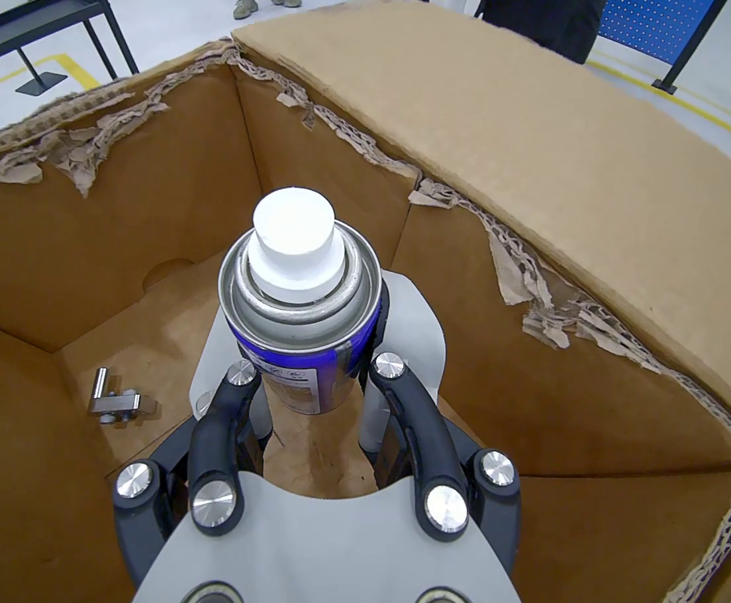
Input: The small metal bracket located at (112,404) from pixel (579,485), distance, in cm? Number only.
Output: 28.2
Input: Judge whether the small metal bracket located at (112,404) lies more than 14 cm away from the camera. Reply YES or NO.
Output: YES
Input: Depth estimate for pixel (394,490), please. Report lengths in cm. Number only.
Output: 6.4
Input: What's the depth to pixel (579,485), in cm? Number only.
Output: 15.3
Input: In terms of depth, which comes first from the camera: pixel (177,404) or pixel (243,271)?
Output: pixel (243,271)
